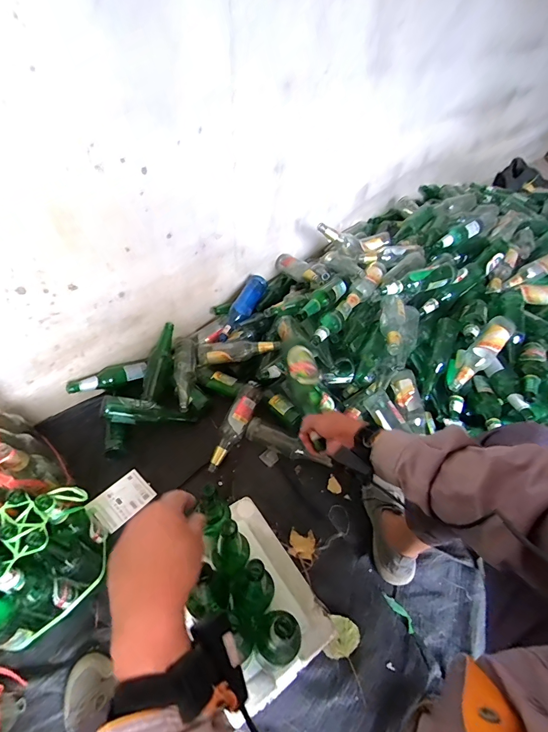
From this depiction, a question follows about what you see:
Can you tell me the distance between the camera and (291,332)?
3.616 feet

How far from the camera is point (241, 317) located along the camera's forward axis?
1229 mm

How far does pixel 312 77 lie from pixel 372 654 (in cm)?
139.1

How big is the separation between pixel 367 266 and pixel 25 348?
3.265 ft

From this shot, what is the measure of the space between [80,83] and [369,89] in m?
0.872

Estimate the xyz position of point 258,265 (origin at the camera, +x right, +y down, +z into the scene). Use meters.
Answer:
(-0.053, -0.352, 1.284)

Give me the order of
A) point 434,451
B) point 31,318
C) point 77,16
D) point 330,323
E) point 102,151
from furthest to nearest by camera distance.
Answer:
point 330,323
point 31,318
point 102,151
point 77,16
point 434,451

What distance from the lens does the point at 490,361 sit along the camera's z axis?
102.4 cm

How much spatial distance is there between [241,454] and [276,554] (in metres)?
0.321

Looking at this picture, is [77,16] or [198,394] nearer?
[77,16]

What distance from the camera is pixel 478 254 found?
1.520 metres

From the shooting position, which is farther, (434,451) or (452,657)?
(452,657)

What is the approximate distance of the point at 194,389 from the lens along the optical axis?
1111 millimetres

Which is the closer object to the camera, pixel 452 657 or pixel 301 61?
pixel 452 657

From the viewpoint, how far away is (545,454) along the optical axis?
39.0cm

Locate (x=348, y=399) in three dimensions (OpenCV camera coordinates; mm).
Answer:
(234, 104, 1147)

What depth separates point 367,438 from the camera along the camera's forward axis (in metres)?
0.584

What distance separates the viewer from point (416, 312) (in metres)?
1.102

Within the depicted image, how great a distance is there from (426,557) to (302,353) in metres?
0.590

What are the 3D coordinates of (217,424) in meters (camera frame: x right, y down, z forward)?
(-0.169, 0.174, 1.090)

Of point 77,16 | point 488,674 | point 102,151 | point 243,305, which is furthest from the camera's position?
point 243,305

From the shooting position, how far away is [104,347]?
1045mm

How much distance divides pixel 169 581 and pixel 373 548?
717mm
